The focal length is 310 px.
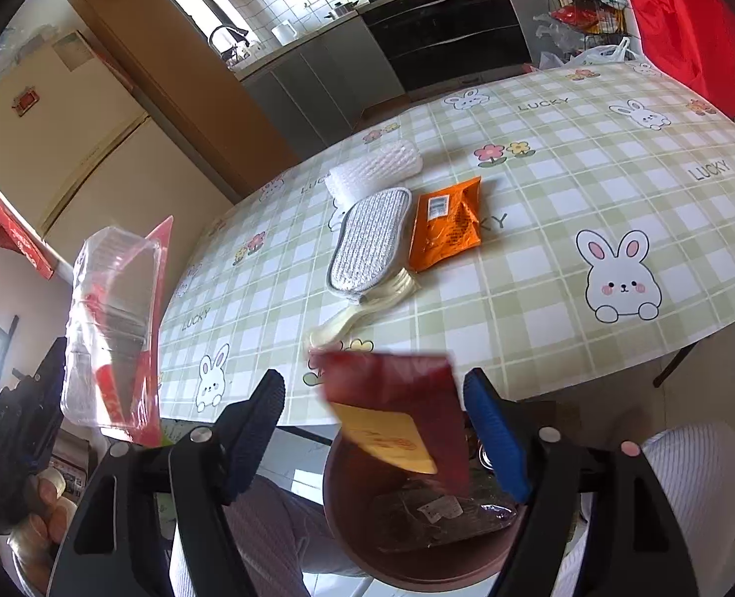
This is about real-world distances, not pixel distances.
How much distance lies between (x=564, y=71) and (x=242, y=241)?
0.740 meters

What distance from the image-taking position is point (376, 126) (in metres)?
0.565

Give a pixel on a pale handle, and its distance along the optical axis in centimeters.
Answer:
(359,311), 28.0 centimeters

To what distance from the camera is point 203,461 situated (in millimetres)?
62

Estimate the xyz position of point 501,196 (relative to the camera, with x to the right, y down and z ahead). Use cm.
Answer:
(14.2, -10.9, 29.0)

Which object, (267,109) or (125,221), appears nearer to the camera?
(125,221)

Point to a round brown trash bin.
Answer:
(414, 564)

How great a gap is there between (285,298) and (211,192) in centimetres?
66.9

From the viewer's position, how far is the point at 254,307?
0.402 metres

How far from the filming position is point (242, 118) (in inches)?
33.56

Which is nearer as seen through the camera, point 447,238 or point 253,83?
point 447,238

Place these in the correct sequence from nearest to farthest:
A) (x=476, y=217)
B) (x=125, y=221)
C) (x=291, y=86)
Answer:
(x=476, y=217)
(x=125, y=221)
(x=291, y=86)

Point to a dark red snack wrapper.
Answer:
(394,415)

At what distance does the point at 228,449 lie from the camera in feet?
0.228

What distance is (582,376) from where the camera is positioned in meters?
0.166

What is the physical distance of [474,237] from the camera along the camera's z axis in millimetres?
259

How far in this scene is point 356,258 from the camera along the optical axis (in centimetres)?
31.5

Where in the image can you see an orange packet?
(446, 225)

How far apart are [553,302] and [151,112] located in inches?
40.85

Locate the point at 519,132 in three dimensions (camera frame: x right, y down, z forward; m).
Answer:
(0.208, -0.228, 0.336)

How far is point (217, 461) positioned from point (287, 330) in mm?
278
